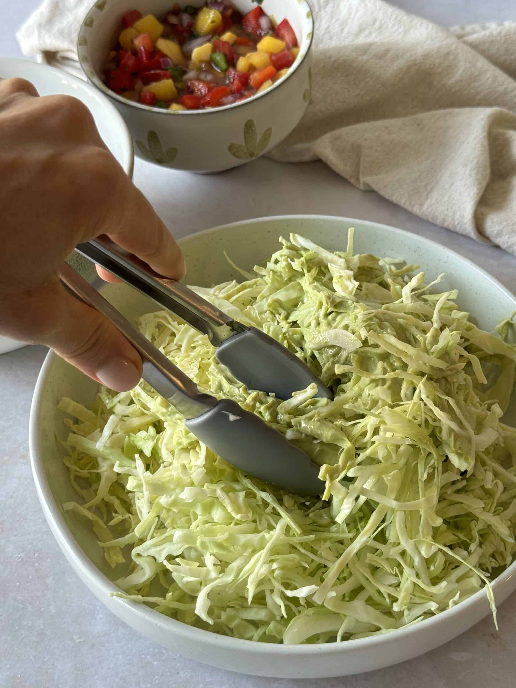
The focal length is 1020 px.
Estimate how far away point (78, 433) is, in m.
0.566
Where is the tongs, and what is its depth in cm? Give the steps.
Pixel: (206, 408)
Opposite edges: (62, 266), (314, 495)
Span in the image = sqrt((314 - 62)**2 + (495 - 266)**2) = 341 px
Physical span ~ 16.5 cm
Distance = focal length * physical span / span in the image = 1020 * 16.5 / 341 = 49.4 cm
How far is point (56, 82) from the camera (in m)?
0.682
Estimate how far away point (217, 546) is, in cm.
50.7
